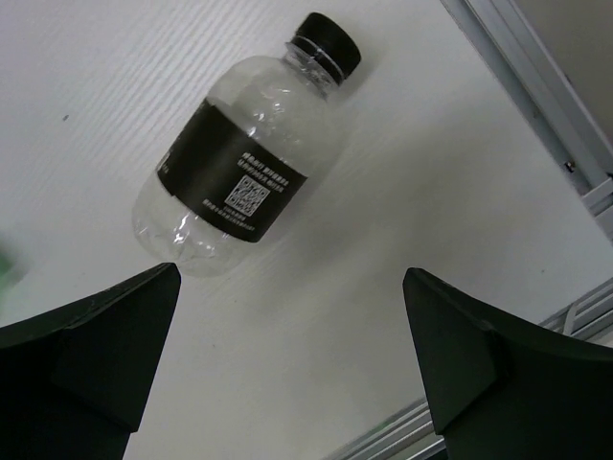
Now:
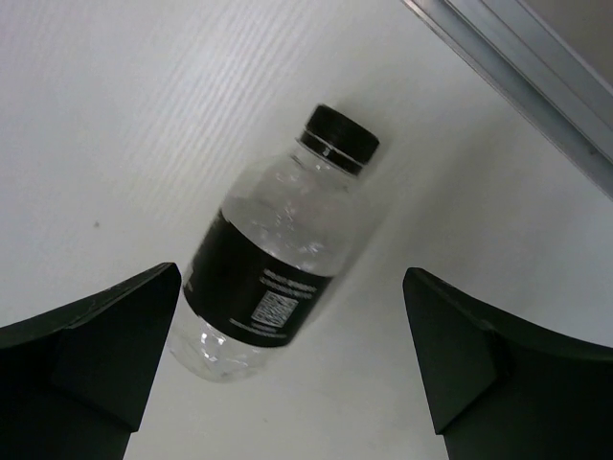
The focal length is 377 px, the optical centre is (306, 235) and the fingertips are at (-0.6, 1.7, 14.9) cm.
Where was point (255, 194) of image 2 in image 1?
[243, 83]
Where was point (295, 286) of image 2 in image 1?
[270, 175]
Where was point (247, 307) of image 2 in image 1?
[222, 188]
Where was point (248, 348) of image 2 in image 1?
[216, 233]
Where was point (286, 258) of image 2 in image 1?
[267, 145]
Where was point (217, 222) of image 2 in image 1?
[201, 108]
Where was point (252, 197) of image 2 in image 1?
[239, 86]
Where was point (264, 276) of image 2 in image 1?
[243, 159]
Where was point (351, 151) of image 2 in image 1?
[338, 58]
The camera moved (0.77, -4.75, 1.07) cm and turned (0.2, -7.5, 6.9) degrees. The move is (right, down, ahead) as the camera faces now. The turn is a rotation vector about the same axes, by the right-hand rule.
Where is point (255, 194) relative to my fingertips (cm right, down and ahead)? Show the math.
Same point in image 1: (243, 83)
Lens distortion: small
Corrected for the turn = (243, 83) rotated by (-0.2, 7.5, -6.9) degrees = (276, 93)
Parallax in y = 93 - 194 = -101 px
Pixels from centre = 93 - 235 = -142 px
Depth = (focal length × move down - pixels from centre × move ahead) / parallax = (377 × (-4.75) - (-142) × 1.07) / (-101) = (-1790.75 - (-151.94)) / (-101) = -1638.81 / (-101) = 16.2 cm
Right of the camera = (x - centre x) × depth / focal length = (255 - 306) × 16.2 / 377 = -2.2 cm
Down from the camera = (y - centre y) × depth / focal length = (194 - 235) × 16.2 / 377 = -1.8 cm
From the fingertips = (right, down, depth) - fingertips = (-2.2, -1.8, 16.2) - (-0.6, 1.7, 14.9) = (-1.6, -3.5, 1.3) cm
Would the fingertips close on that exact spot? no
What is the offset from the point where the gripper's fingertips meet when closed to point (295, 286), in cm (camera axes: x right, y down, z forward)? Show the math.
Same point in image 1: (270, 175)
Lens distortion: small
Corrected for the turn = (270, 175) rotated by (-0.2, 7.5, -6.9) degrees = (313, 178)
Parallax in y = 178 - 286 = -108 px
Pixels from centre = 178 - 235 = -57 px
Depth = (focal length × move down - pixels from centre × move ahead) / parallax = (377 × (-4.75) - (-57) × 1.07) / (-108) = (-1790.75 - (-60.99)) / (-108) = -1729.76 / (-108) = 16.0 cm
Right of the camera = (x - centre x) × depth / focal length = (295 - 306) × 16.0 / 377 = -0.5 cm
Down from the camera = (y - centre y) × depth / focal length = (286 - 235) × 16.0 / 377 = 2.2 cm
From the fingertips = (right, down, depth) - fingertips = (-0.5, 2.2, 16.0) - (-0.6, 1.7, 14.9) = (0.1, 0.5, 1.1) cm
Would the fingertips close on that exact spot? maybe
